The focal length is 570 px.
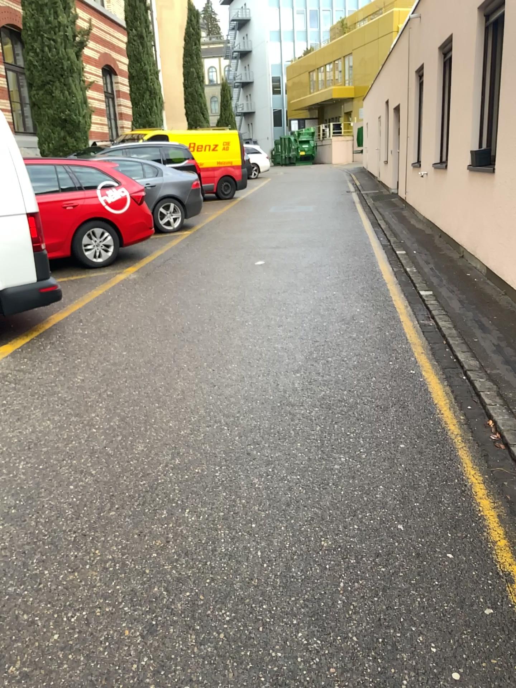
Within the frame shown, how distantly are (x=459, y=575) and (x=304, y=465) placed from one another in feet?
3.10

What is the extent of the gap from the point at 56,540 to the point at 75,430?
1.00m

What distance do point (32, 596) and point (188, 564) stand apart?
57cm

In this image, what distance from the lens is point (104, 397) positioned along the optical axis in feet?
12.1

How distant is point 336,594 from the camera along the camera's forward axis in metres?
2.04

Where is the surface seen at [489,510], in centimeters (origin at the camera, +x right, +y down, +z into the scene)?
(101, 76, 248)

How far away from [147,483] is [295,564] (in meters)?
0.88

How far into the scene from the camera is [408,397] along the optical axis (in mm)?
3596

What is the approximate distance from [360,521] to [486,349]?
83.7 inches

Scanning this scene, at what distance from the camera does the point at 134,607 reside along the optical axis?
6.57ft

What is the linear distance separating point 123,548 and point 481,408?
86.9 inches

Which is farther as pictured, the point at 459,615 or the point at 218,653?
the point at 459,615

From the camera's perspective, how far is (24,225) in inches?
184

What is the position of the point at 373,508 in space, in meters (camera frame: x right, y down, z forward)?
(0.51, 0.76, 2.52)

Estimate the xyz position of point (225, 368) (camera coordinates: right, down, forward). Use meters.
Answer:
(-0.22, 0.23, 4.09)

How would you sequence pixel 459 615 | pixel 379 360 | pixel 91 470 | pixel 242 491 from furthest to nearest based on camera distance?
pixel 379 360, pixel 91 470, pixel 242 491, pixel 459 615

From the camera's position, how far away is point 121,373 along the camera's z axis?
405 cm

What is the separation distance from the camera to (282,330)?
4.78 m

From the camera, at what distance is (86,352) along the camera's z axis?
4473mm

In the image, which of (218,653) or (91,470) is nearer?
(218,653)

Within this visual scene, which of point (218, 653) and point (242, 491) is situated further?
point (242, 491)

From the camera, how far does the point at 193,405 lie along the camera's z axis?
3539 mm

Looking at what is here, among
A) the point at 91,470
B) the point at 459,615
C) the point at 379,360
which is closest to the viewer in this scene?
the point at 459,615
